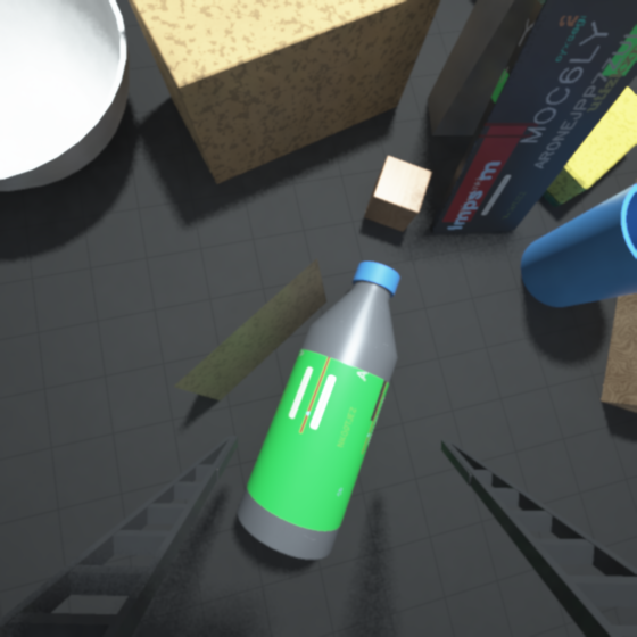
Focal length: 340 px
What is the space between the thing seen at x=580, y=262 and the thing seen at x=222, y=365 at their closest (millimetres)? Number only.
163
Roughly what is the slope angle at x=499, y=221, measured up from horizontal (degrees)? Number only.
69
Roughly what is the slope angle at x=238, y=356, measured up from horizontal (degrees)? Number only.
74
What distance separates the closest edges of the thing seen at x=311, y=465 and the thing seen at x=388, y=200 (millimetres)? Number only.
50
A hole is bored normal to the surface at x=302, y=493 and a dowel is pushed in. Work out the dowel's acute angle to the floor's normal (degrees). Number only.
4
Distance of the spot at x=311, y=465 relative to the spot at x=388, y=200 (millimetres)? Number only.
182
